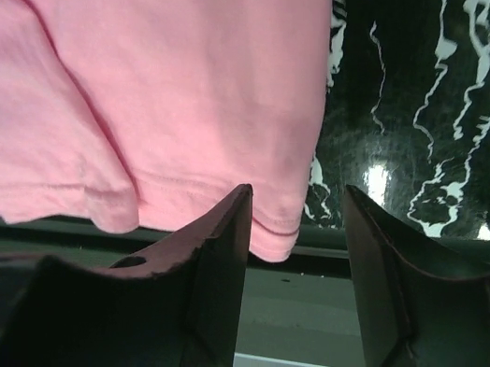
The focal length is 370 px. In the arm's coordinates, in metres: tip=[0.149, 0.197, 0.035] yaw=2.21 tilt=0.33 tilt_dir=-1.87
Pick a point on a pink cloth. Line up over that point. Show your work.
Pink cloth: pixel (163, 42)
Where the gripper would land: (304, 169)
Offset right in the image ≈ -0.057 m
Offset up in the image ≈ 0.054 m
Image right, in the arm's axes = (cos(yaw), sin(yaw)) = (cos(2.21), sin(2.21)) = (-0.597, 0.803)
Image up, in the arm's axes = (-sin(yaw), cos(yaw)) = (-0.803, -0.597)
Move = offset right * image right + offset up * image up = -0.057 * (-0.597, 0.803) + 0.054 * (-0.803, -0.597) = (-0.009, -0.078) m
Goal = tip + move = (0.149, 0.197) + (-0.009, -0.078) = (0.140, 0.119) m
Distance to move = sqrt((-0.009)^2 + (-0.078)^2) = 0.079 m
Lined up already (within 0.02 m)? 0.079 >= 0.02, so no
